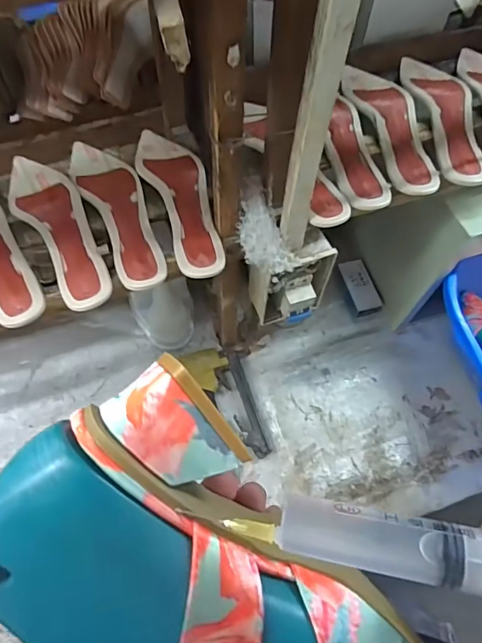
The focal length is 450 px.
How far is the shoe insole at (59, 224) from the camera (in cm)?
51.9
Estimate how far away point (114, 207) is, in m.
0.53
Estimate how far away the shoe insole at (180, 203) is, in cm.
54.6
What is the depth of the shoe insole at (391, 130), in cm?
56.0
